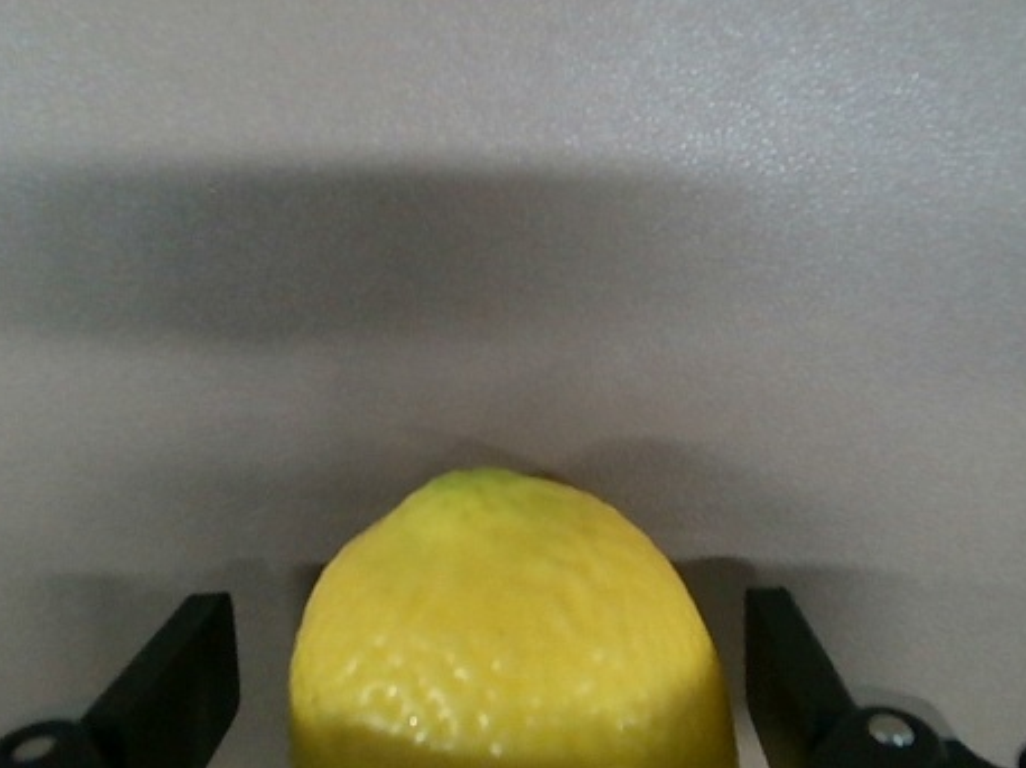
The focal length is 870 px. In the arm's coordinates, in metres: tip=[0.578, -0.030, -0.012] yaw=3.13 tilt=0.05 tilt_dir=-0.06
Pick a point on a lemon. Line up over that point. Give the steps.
Lemon: pixel (511, 666)
Going straight down, the gripper lands at: (492, 603)
Offset right in the picture ≈ 0.009 m
Offset up in the picture ≈ 0.018 m, ignoring height (the point only appears below the landing spot because of the viewpoint)
Picture right, in the arm's axes = (cos(yaw), sin(yaw)) = (cos(3.13), sin(3.13)) = (-1.000, 0.012)
Picture up, in the arm's axes = (-sin(yaw), cos(yaw)) = (-0.012, -1.000)
Move = offset right × picture right + offset up × picture up = 0.009 × (-1.000, 0.012) + 0.018 × (-0.012, -1.000) = (-0.009, -0.018) m
Goal = tip + move = (0.578, -0.030) + (-0.009, -0.018) = (0.569, -0.048) m
Length of the move = √((-0.009)² + (-0.018)²) = 0.02012 m
Lined up before moving (within 0.02 m)? 0.02012 ≥ 0.02, so no
